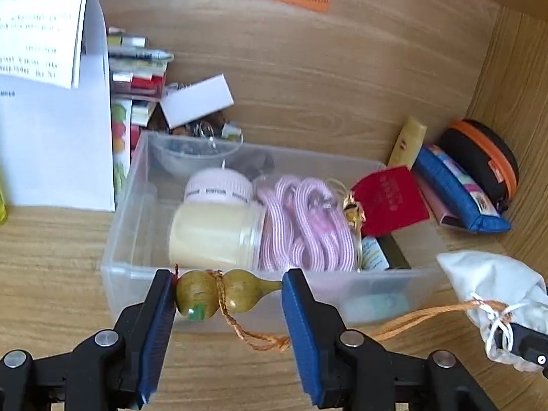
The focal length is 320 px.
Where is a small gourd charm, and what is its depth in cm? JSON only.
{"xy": [197, 287], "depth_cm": 11.3}
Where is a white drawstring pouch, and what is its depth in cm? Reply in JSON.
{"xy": [478, 275], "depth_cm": 14.6}
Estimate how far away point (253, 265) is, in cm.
21.0
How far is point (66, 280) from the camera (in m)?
0.229
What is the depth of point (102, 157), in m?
0.271
